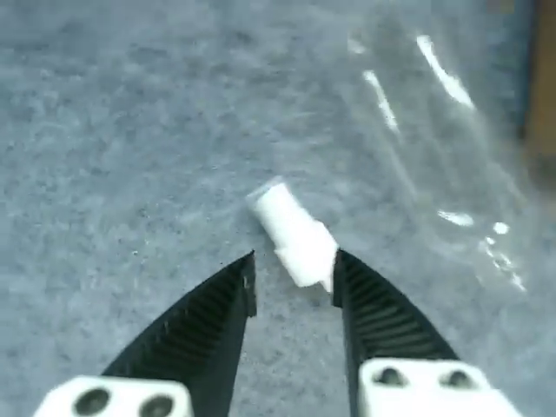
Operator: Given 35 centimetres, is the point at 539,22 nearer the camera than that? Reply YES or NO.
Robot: YES
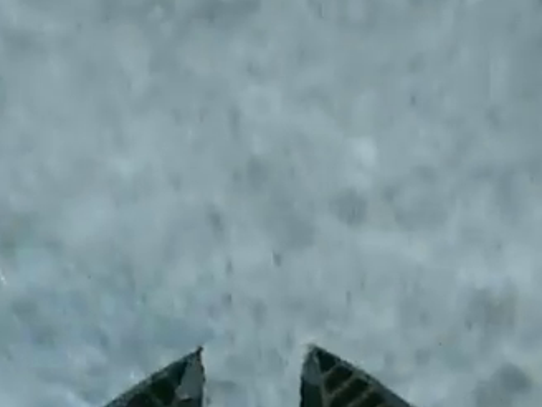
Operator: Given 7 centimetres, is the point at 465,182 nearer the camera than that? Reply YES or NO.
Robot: NO
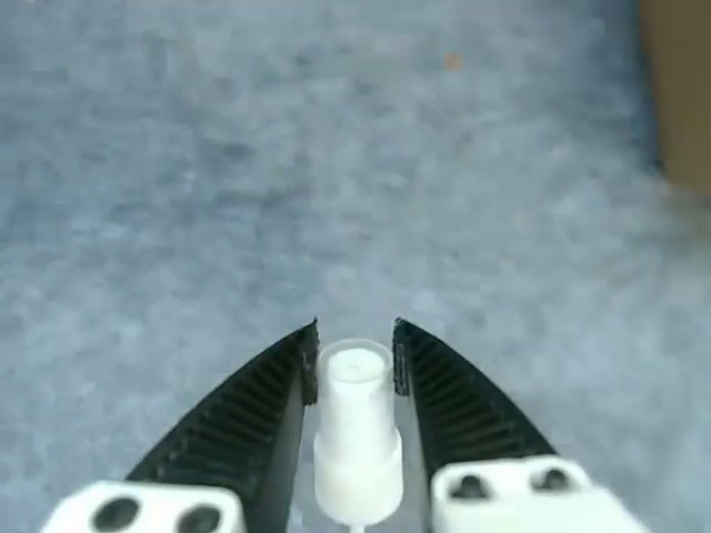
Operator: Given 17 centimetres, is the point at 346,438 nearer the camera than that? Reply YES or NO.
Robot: YES
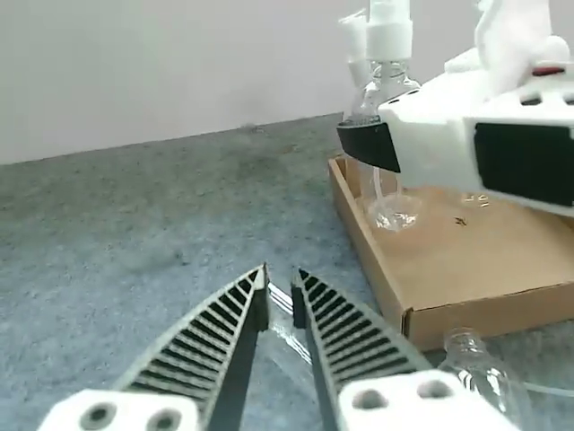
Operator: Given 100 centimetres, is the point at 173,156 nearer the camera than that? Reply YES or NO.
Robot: YES
